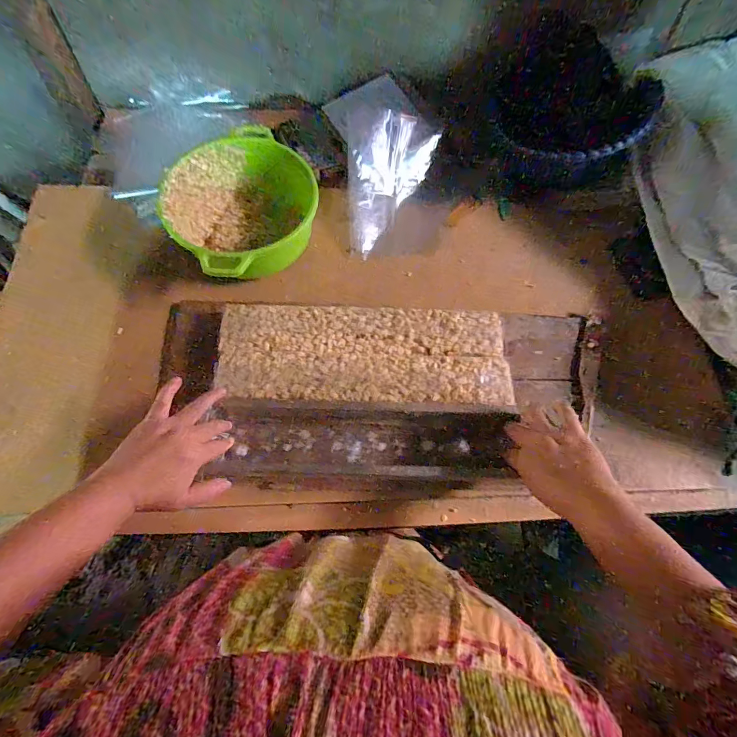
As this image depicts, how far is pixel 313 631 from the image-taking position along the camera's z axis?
0.20 metres

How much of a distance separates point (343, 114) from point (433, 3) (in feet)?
0.68

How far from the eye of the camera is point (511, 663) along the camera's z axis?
19.7 centimetres

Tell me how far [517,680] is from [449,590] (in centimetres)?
5.8

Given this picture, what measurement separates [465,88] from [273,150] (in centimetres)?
32.8

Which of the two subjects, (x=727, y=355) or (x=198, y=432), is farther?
(x=727, y=355)

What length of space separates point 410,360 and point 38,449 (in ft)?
1.81

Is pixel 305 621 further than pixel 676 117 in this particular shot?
No

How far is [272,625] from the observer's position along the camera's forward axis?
0.664 feet

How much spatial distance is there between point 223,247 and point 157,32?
39.5 cm

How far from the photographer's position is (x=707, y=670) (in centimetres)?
24.5

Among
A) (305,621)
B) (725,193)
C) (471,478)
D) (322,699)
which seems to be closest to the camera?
(322,699)

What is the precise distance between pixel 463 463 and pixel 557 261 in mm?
360

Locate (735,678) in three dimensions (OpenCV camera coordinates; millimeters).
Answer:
(227, 192, 232)

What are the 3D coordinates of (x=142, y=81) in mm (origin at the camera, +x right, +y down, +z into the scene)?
(-396, -503, 658)

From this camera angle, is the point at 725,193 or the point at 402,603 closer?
the point at 402,603

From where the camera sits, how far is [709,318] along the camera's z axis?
1.637ft

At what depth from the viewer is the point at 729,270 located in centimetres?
50.4

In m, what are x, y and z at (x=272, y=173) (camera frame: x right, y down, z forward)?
(-0.148, -0.300, 0.578)

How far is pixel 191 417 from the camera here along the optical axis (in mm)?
415

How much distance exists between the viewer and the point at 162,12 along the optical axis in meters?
0.60

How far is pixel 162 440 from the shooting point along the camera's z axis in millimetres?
395

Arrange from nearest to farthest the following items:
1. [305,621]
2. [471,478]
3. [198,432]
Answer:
[305,621] → [198,432] → [471,478]
